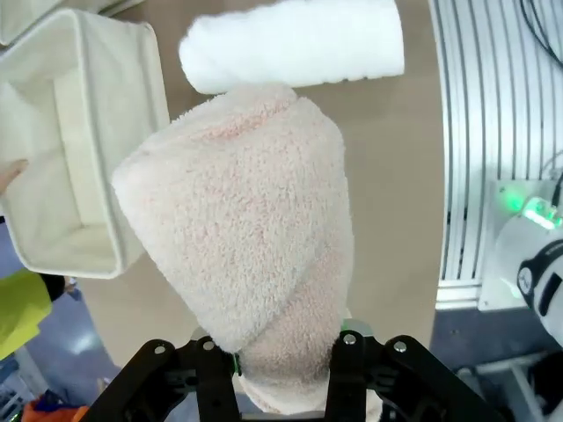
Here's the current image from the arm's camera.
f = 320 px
- quick check: the white towel seen at (294,44) or the pink towel seen at (256,237) closer to cam?
- the pink towel
- Measure the pink towel seen at (256,237) to the white towel seen at (294,44), straight line. Round it. Write numbers in words.
- twenty-two centimetres
- distance from camera to point (156,115)? Round it. Write numbers in words.
- thirty-four centimetres
- Say the depth of point (399,59). Round it. Write numbers in words.
- twenty-four centimetres
- Estimate how far from the lens point (65,373) is. Round it. Write numbers in words.
- two hundred seven centimetres
- i need the depth for point (69,284)
Round it. Write numbers in words.
- one hundred seventy-five centimetres
- closest to cam between point (548,109) and point (212,210)?
- point (212,210)
